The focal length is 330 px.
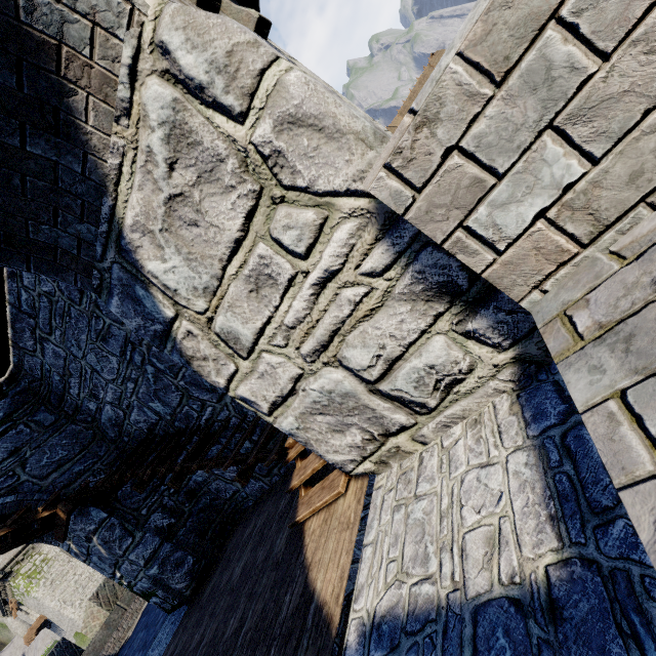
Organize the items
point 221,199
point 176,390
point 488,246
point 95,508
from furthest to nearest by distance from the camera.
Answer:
1. point 95,508
2. point 176,390
3. point 221,199
4. point 488,246

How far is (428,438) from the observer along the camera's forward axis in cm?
253

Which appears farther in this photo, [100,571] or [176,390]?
[100,571]

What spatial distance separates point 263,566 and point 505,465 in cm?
363

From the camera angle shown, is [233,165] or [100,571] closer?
[233,165]

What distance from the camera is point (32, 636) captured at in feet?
104

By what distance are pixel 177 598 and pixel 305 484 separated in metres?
4.75

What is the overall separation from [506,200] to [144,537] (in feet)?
26.6

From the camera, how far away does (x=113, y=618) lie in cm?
1308

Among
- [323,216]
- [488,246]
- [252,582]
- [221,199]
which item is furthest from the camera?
[252,582]

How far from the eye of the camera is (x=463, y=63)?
1.25 m

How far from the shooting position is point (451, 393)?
7.36 feet

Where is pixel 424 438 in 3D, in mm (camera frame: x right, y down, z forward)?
(749, 852, 2537)

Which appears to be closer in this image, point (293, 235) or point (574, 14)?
point (574, 14)

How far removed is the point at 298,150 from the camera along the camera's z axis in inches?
68.8

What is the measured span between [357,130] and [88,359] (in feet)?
21.7

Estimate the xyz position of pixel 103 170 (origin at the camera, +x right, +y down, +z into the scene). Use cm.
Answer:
(-147, -103, 214)

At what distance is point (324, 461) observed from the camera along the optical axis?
3566 mm

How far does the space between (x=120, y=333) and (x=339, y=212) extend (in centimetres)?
512

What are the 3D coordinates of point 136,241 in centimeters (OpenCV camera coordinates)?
(-138, -62, 237)

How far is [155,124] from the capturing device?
190cm

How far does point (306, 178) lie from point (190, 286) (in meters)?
1.22

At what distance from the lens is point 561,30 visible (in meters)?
1.14
